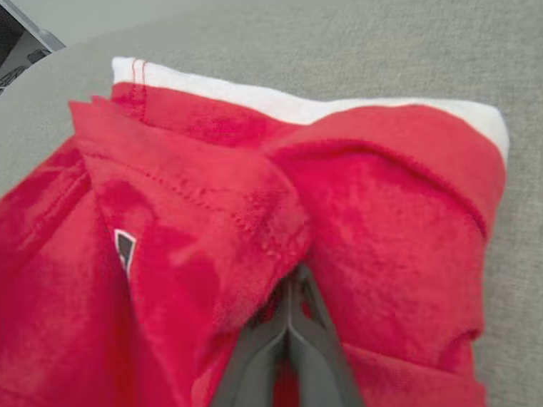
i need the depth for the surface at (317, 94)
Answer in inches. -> Depth: 7.3 inches.
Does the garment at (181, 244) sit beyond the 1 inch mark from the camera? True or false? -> True.
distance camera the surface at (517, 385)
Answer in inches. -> Approximately 3.5 inches.
